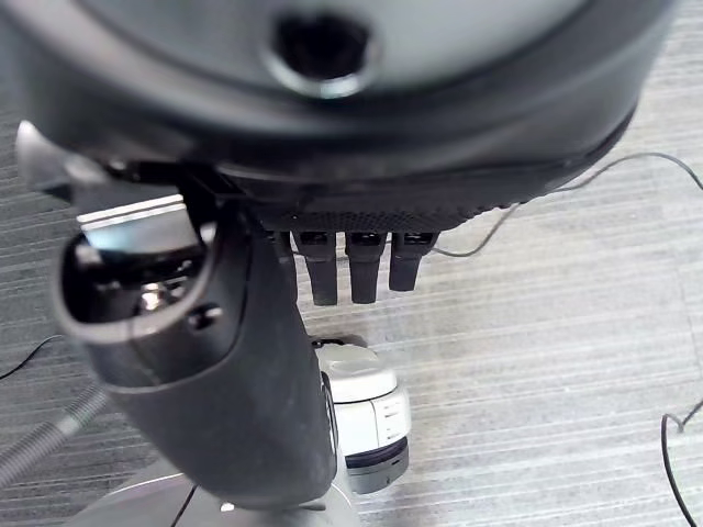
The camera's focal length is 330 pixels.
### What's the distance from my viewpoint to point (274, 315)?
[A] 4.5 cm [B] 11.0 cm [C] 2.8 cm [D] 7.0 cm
D

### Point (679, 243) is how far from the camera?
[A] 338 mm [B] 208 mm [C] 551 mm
C

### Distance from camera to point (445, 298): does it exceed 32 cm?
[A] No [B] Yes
B

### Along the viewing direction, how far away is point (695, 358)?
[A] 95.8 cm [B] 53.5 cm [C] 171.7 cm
B

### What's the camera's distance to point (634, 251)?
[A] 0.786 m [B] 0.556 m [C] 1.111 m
B

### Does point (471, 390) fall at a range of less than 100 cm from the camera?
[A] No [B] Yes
B

